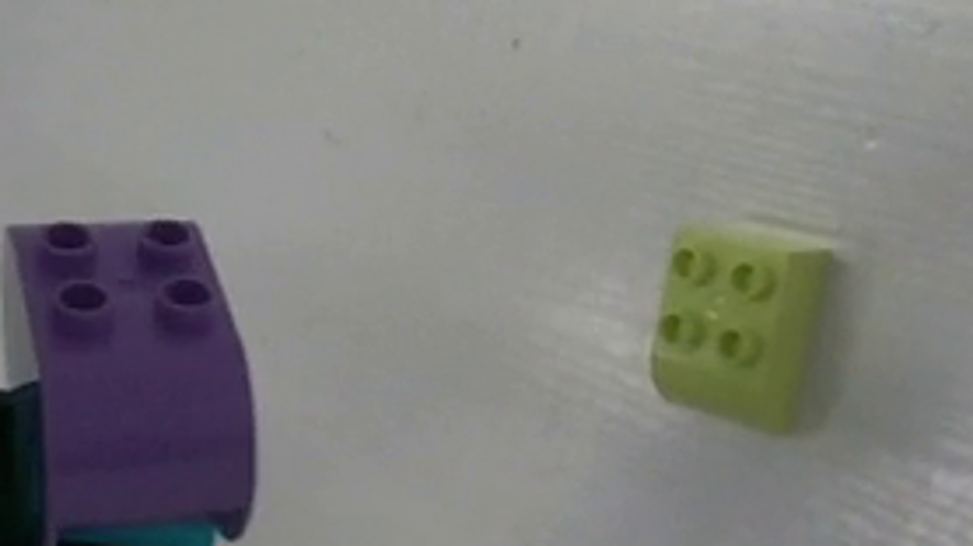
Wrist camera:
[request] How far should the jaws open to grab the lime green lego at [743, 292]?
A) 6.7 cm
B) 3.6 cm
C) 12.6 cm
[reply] B)
